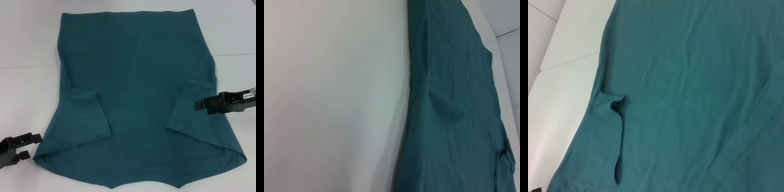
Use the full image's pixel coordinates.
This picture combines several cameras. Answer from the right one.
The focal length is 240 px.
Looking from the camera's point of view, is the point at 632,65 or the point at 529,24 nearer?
the point at 632,65

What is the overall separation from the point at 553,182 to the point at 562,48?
43.0cm

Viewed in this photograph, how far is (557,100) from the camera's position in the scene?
2.083ft

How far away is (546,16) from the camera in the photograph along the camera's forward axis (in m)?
0.87

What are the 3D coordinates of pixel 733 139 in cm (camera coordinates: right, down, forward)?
(8.8, 5.0, 28.6)

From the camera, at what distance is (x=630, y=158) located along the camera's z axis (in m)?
0.38

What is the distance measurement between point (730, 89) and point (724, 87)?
1.1 centimetres

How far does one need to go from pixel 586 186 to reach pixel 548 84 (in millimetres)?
400

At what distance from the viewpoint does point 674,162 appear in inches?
12.95

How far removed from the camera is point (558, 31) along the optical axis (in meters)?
0.84

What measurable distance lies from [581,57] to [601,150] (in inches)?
11.78

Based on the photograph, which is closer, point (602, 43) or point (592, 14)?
point (602, 43)

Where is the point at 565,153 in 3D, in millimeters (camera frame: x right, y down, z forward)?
(-188, 115, 495)

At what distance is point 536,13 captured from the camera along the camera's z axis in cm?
84.6

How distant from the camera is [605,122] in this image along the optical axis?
17.91 inches

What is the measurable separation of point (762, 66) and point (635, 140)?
0.22 metres

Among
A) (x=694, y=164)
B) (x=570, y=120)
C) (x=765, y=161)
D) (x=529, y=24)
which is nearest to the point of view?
(x=765, y=161)

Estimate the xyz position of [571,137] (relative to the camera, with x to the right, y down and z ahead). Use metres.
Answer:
(-0.187, 0.086, 0.521)

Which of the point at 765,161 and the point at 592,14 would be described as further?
the point at 592,14

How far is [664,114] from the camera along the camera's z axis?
373 millimetres

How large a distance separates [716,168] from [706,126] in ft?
0.18

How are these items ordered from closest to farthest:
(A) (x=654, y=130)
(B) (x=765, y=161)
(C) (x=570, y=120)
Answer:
(B) (x=765, y=161) < (A) (x=654, y=130) < (C) (x=570, y=120)

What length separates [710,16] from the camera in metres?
0.39
